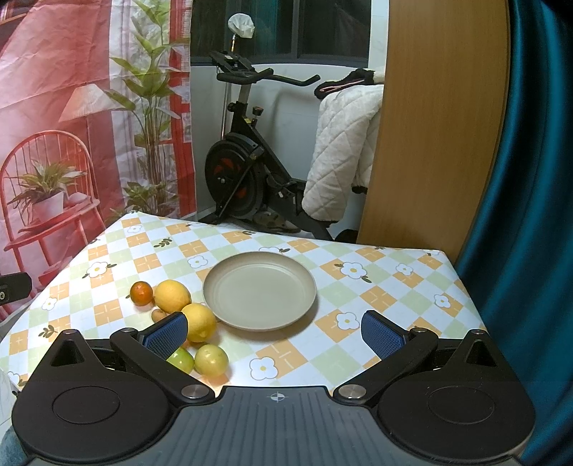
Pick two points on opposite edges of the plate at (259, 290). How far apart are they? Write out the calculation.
Real size ≈ 19.7 cm
Edge pixels: (202, 291), (317, 291)
Size in pixels = 317 − 202 = 115 px
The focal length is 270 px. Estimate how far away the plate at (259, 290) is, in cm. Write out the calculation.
Depth = focal length × real size / size in pixels = 270 × 19.7 / 115 = 46.3 cm
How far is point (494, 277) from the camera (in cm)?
47.8
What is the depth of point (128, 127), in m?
0.88
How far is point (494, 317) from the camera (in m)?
0.45
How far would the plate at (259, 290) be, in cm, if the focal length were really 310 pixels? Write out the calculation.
Depth = focal length × real size / size in pixels = 310 × 19.7 / 115 = 53.1 cm
